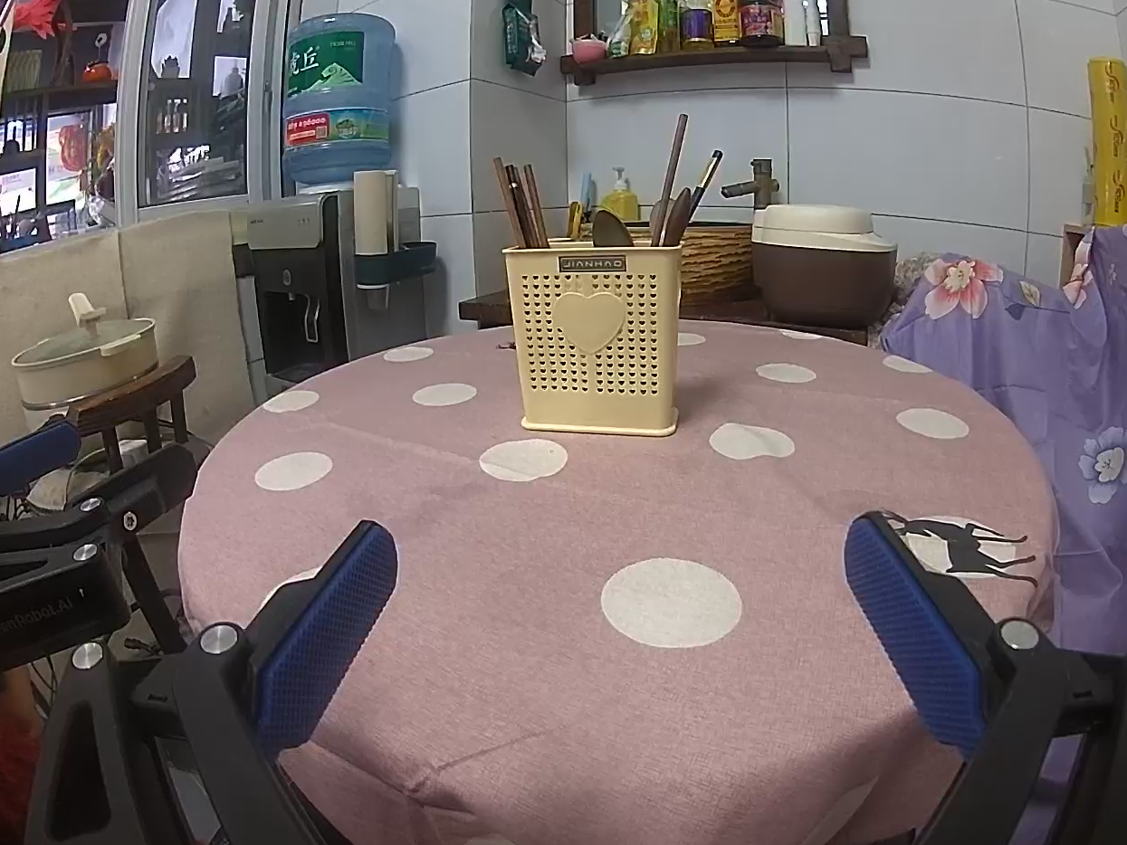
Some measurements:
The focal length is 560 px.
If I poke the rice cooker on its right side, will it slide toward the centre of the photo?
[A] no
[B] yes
[B]
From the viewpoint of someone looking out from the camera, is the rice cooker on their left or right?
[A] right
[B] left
[A]
